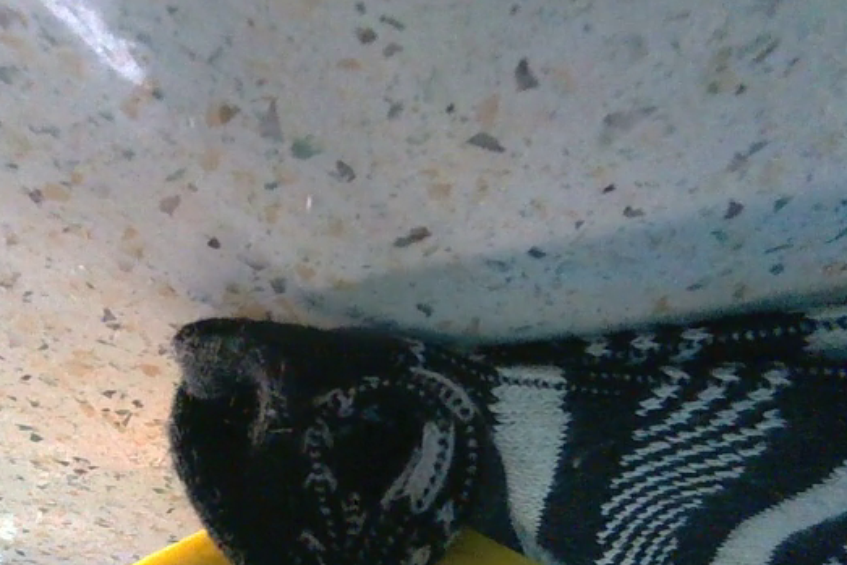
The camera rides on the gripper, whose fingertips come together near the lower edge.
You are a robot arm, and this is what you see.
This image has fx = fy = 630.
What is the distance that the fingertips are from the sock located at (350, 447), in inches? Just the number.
0.9
